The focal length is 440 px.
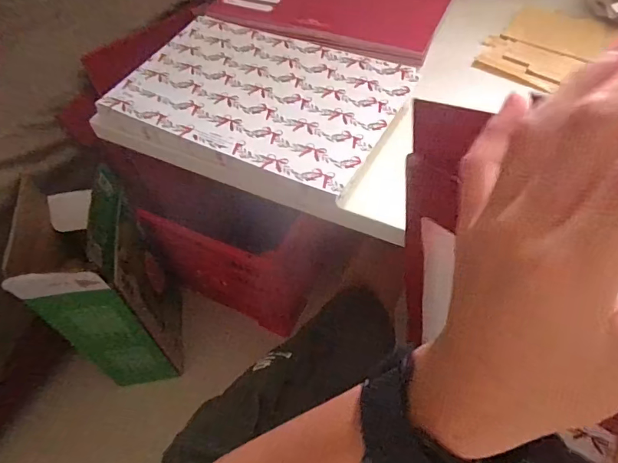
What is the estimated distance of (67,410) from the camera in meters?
0.879

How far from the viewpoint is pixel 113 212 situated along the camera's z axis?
2.071ft

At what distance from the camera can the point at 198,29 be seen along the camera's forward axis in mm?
497

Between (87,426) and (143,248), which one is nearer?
(143,248)

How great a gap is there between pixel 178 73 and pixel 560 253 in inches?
16.52

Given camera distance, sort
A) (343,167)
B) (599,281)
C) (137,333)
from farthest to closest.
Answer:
(137,333), (343,167), (599,281)

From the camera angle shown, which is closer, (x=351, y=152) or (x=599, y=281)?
(x=599, y=281)

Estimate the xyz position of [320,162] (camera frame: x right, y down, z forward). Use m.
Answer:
(0.009, -0.056, 0.367)

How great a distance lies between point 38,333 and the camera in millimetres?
753

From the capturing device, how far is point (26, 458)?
82.8 cm

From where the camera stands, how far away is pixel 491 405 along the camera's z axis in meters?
0.152

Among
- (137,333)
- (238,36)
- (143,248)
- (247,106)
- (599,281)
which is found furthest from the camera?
(143,248)

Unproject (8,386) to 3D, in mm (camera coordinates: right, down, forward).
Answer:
(-516, 267, 737)

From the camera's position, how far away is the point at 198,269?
90.3 centimetres

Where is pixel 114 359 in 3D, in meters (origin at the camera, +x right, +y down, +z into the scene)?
(-0.310, 0.203, 0.688)

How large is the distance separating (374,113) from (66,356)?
77.1 centimetres

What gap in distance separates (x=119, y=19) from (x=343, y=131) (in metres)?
0.777

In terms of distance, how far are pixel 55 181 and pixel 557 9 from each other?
2.277ft

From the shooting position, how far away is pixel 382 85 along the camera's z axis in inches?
16.68

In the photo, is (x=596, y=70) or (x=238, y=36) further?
(x=238, y=36)

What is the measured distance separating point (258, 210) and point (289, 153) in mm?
656

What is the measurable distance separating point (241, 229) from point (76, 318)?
1.497ft

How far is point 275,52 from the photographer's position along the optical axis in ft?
1.531
